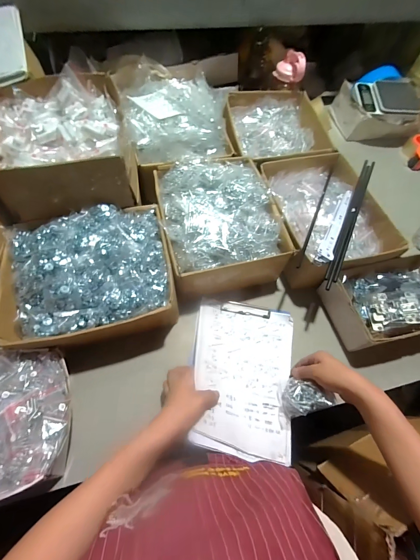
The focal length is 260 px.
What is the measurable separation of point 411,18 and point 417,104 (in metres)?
0.34

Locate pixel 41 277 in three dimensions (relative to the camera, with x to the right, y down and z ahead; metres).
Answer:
(-0.308, -0.004, 0.478)

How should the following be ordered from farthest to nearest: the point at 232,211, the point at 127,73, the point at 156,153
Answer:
the point at 127,73 → the point at 156,153 → the point at 232,211

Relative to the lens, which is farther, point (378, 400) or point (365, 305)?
point (365, 305)

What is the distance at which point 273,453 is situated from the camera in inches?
18.61

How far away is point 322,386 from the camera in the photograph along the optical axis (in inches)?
18.00

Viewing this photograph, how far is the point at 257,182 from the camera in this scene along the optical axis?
63.0 cm

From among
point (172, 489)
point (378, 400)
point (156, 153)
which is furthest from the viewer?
point (156, 153)

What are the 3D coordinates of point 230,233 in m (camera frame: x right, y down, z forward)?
(0.042, -0.097, 0.542)

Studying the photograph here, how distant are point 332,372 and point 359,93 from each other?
3.186ft

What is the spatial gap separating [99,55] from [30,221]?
654 millimetres

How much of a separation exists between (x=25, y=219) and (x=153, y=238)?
0.27 metres

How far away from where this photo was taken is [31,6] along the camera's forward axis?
0.63m

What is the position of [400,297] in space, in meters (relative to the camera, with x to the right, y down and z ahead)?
(0.425, 0.040, 0.584)

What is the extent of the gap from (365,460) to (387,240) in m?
0.47

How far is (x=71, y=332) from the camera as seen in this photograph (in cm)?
46.4

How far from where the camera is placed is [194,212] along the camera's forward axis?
0.57 m

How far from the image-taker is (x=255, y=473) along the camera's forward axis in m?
0.31

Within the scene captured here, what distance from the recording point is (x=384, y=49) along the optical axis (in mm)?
1040

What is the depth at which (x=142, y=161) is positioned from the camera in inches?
25.91

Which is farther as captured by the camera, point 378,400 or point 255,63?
point 255,63

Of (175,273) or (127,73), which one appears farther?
(127,73)

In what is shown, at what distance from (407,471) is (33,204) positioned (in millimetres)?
764
